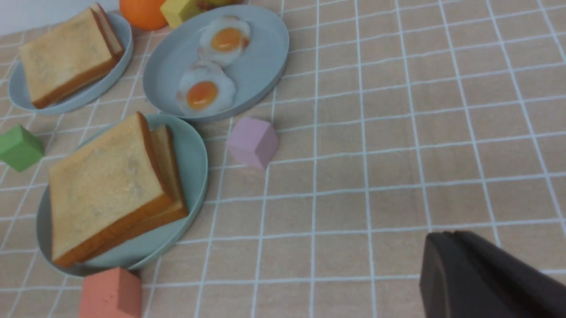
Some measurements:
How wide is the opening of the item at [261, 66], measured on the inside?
7.0 inches.
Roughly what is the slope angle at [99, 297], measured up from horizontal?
2 degrees.
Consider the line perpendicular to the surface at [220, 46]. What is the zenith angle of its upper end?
5 degrees.
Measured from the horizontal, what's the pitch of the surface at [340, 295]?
0 degrees.
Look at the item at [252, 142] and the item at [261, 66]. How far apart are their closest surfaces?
1.5 inches.
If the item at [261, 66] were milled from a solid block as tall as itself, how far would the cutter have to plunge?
0.7 inches.
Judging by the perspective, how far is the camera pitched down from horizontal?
53 degrees.
